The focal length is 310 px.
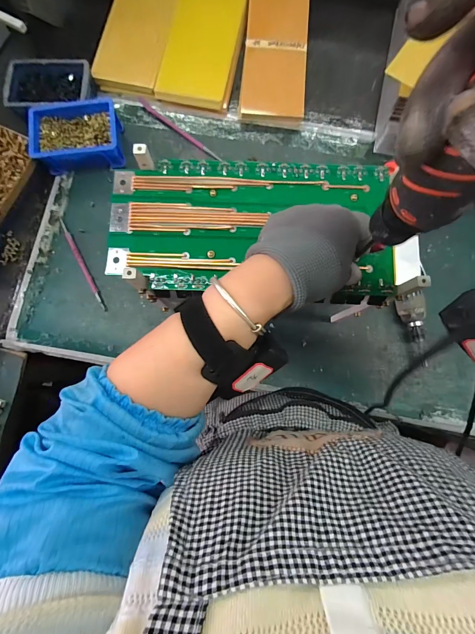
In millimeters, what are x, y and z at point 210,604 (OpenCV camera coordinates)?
(-13, 132, 141)

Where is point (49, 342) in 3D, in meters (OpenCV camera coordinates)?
(-0.318, 0.043, 0.516)

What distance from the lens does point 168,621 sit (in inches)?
5.33

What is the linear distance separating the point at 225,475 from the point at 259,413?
19.2 cm

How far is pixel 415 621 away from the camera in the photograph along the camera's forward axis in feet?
0.451

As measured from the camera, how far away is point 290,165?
1.054 feet

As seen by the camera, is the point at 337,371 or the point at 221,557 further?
the point at 337,371

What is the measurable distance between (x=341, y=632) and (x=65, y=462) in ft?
0.566

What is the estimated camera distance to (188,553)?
0.530 ft

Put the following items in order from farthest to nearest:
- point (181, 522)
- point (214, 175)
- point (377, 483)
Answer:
point (214, 175) → point (377, 483) → point (181, 522)

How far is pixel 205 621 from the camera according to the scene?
0.445 ft

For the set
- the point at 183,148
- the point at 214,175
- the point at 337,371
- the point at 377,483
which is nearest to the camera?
the point at 377,483

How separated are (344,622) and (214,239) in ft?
0.937

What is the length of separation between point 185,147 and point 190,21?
24.6 centimetres

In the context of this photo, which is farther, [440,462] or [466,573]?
[440,462]

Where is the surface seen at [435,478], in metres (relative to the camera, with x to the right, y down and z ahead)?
(0.124, 0.101, 0.191)

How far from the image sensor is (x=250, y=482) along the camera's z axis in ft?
0.648

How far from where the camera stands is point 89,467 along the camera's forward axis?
0.191m

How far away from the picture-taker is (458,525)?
161 millimetres

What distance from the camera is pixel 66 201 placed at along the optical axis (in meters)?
0.559

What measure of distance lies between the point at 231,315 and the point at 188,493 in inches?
4.65

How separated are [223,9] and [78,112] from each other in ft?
1.123
